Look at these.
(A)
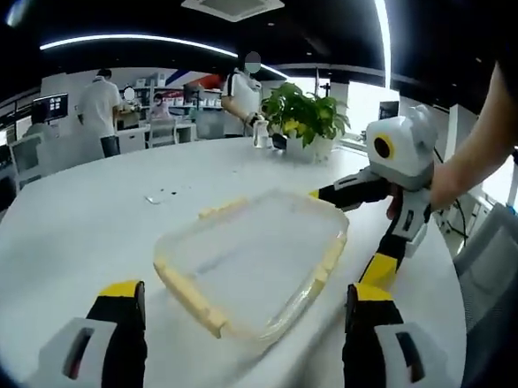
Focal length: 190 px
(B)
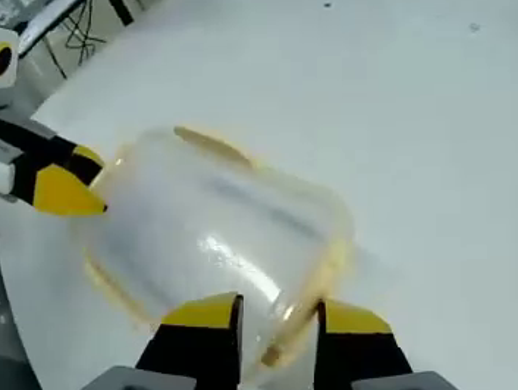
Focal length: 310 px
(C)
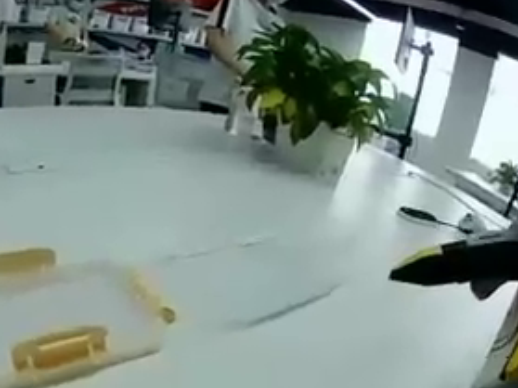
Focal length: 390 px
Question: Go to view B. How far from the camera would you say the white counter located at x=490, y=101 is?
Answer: 22.0 cm

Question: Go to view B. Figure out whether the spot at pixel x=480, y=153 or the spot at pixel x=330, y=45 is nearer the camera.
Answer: the spot at pixel x=480, y=153

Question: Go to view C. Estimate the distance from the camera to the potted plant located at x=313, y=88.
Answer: 81.8 cm

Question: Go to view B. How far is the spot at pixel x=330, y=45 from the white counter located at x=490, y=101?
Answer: 19.1 cm

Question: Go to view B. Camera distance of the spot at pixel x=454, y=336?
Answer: 15.0 cm

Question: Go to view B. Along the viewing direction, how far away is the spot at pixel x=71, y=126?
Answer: 43.4 cm

